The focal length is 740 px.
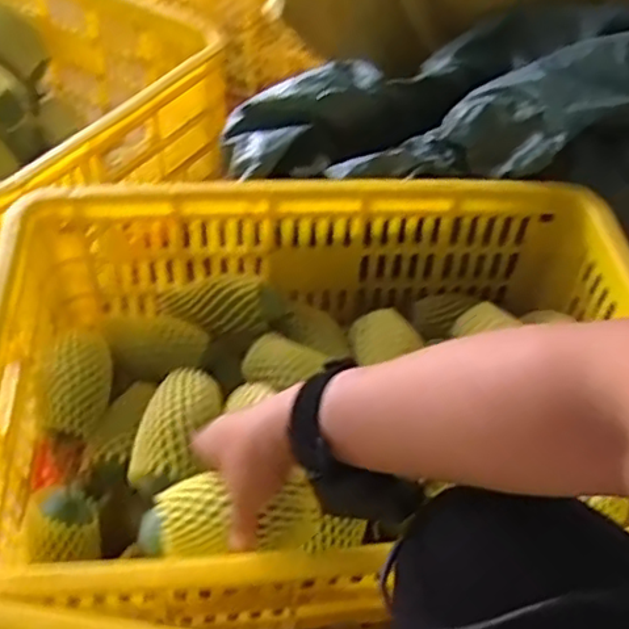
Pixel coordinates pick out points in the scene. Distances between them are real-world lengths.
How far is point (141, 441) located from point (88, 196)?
26.9 centimetres

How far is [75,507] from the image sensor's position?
2.032 feet

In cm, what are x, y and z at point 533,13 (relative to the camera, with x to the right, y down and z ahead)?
(26.4, -36.0, 92.3)

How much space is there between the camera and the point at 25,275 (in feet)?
2.42

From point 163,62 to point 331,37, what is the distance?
0.27 metres

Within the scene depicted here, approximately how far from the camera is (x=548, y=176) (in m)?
0.87

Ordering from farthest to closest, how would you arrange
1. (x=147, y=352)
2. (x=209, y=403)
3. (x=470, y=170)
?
(x=470, y=170) → (x=147, y=352) → (x=209, y=403)

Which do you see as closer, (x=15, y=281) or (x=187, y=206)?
(x=15, y=281)

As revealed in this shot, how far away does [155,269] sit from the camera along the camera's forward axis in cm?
85.1

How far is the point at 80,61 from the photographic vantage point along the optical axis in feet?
3.85

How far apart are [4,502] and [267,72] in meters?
0.91

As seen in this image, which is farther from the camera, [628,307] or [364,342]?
[364,342]

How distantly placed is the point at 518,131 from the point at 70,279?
52.2 cm

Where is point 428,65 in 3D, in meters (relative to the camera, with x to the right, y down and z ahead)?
(0.139, -0.301, 0.926)

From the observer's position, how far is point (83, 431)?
0.70 meters

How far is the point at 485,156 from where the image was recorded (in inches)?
33.92

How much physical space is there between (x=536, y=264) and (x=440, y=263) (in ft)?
0.37

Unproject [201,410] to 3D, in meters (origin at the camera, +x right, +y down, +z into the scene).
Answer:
(-0.103, 0.088, 0.674)

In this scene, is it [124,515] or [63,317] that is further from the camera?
[63,317]

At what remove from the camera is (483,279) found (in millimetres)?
912

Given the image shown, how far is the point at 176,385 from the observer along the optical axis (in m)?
0.68

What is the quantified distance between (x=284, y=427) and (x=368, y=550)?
125 mm

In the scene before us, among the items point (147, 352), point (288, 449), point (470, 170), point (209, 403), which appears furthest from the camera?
point (470, 170)
